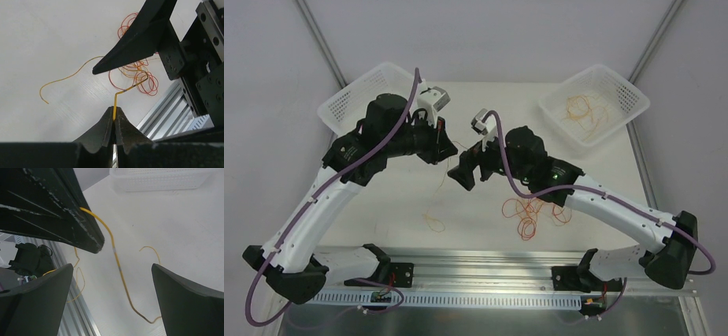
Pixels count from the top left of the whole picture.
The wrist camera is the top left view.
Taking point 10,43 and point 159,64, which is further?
point 159,64

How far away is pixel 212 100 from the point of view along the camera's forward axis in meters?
0.137

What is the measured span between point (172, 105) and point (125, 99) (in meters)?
0.156

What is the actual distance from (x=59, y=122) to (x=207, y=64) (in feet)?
1.234

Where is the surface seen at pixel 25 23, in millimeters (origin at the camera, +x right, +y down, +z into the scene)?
(-224, -154, 464)

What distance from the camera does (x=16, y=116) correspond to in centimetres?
41.6

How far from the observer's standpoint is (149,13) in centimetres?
14.5

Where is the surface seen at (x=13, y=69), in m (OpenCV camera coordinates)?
(-0.240, -0.034, 0.434)

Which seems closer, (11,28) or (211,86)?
(211,86)

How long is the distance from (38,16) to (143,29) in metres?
0.413

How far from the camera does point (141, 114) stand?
51.3 cm

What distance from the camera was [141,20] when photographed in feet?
0.512

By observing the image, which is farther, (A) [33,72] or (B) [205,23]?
(A) [33,72]

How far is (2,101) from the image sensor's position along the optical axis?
414 millimetres

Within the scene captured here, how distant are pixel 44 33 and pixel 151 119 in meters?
0.376

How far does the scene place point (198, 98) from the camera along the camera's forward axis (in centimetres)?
17.7

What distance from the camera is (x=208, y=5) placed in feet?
0.418
